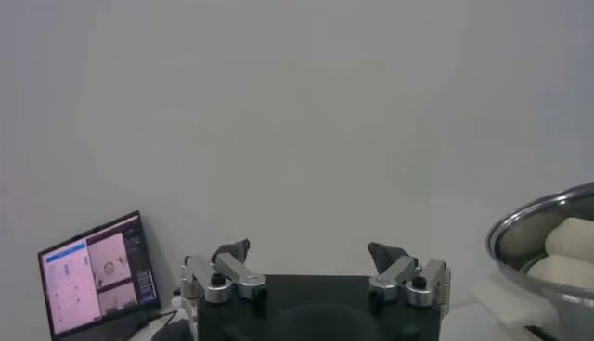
The range from the camera to the surface at (146, 138) is 0.77 m.
The camera is separated from the surface at (196, 250) by 0.76 m.
From the surface at (483, 177) to the surface at (146, 138) it is 0.78 m.
Measured from the camera, the surface at (507, 148) is 0.59 m away.
The camera's distance to the surface at (483, 177) comes out to 0.61 m.
Relative to the camera, the surface at (378, 128) sits at a depth of 0.65 m.
The camera's distance to the surface at (406, 73) comes out to 0.62 m.
